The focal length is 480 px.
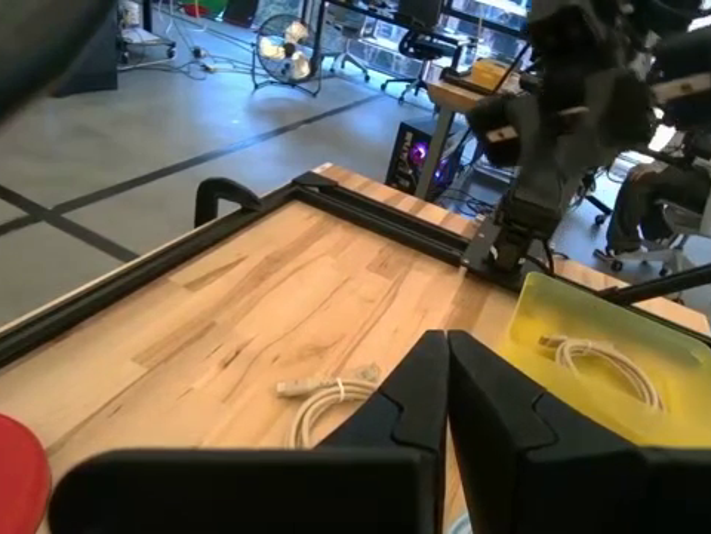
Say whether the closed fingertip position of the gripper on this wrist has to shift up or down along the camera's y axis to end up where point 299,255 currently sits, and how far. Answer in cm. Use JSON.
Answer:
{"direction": "up", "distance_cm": 3.6}

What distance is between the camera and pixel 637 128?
0.308m

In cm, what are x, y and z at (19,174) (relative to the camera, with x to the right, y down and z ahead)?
(-152.9, -42.4, 235.5)

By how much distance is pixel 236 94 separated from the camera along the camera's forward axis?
3998 mm

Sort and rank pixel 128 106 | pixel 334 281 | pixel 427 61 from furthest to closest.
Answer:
pixel 427 61 → pixel 128 106 → pixel 334 281

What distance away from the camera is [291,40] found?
436.9cm

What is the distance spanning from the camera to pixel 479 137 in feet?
1.325

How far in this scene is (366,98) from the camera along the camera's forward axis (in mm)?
4783

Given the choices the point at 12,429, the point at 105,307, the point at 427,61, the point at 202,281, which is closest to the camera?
the point at 12,429

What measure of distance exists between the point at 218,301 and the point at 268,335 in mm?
79

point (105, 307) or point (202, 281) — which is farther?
point (202, 281)

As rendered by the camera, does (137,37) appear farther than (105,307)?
Yes

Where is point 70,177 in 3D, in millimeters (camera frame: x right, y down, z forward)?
(-1349, -426, 2423)

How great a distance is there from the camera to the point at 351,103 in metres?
4.565

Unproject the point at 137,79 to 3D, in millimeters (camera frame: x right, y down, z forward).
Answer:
(-1631, -1411, 3788)

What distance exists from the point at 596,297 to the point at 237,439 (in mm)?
506

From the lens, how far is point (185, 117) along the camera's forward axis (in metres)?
3.355

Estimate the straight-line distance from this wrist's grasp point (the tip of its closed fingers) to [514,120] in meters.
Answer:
0.313

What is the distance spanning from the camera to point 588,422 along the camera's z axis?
0.203ft

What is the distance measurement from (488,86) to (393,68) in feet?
10.225

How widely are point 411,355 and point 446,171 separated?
2790mm

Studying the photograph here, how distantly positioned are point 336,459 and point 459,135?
2.896 meters

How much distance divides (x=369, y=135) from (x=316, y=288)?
3391 mm

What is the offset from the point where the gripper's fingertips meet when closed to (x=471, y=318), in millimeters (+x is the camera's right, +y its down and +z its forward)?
(140, 51, 543)

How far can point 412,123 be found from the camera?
105.65 inches

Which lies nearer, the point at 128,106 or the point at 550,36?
the point at 550,36

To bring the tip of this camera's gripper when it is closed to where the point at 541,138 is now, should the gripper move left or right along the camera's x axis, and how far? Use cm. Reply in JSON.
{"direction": "right", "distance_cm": 12.5}
